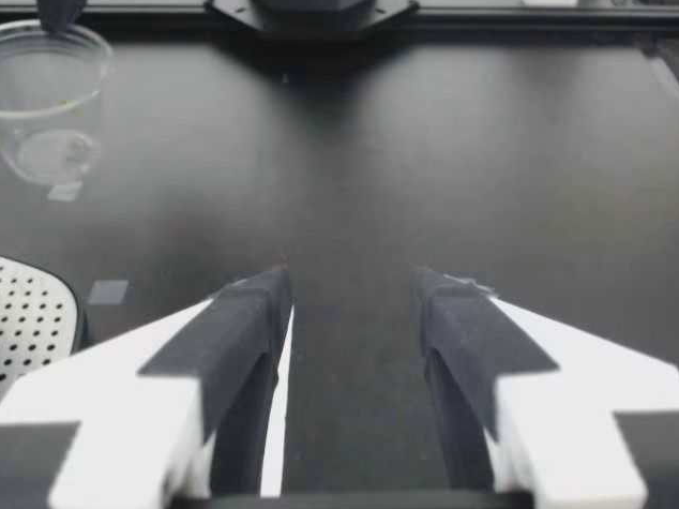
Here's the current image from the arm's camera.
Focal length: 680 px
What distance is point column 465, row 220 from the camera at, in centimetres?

Point column 465, row 220 lies at roughly 45.1 centimetres from the camera.

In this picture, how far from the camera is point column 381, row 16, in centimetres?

In camera coordinates, point column 381, row 16 has a depth of 60.1 centimetres.

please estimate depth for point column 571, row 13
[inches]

Relative to the camera, point column 571, row 13 sits at a depth of 24.6 inches.

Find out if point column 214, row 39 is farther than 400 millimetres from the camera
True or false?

true

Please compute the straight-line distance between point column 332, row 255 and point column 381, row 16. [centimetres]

Going straight from point column 332, row 255 to point column 381, row 16 covers 27.4 centimetres.

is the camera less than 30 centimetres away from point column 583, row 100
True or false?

false

